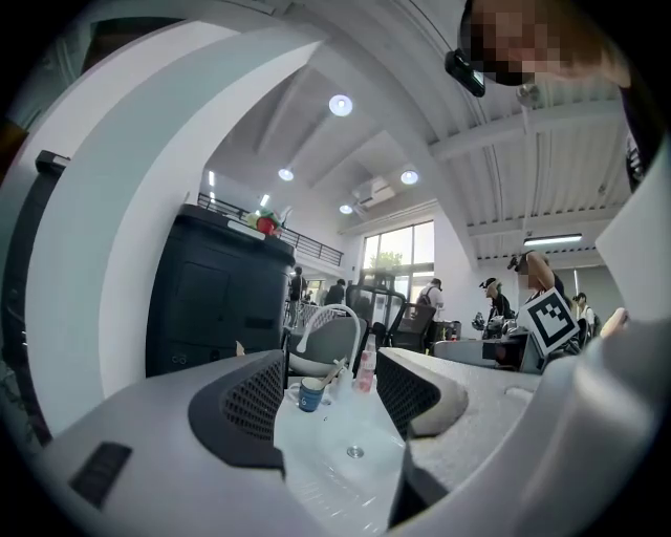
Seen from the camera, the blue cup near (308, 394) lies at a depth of 0.39 meters.
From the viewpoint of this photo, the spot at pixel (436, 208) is 4.56 meters away.
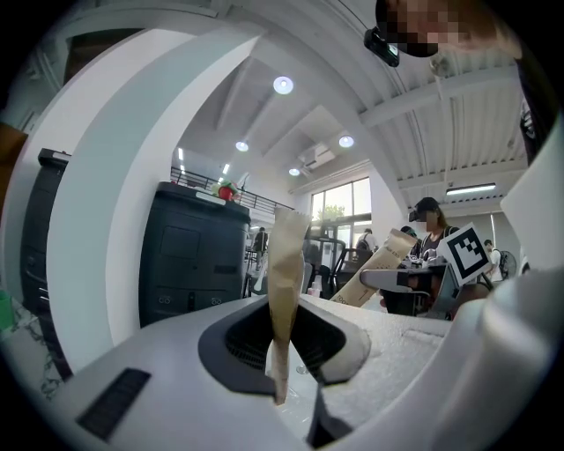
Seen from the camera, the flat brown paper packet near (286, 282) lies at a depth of 0.08 meters.
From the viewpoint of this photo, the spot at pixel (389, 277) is 0.15 meters away.
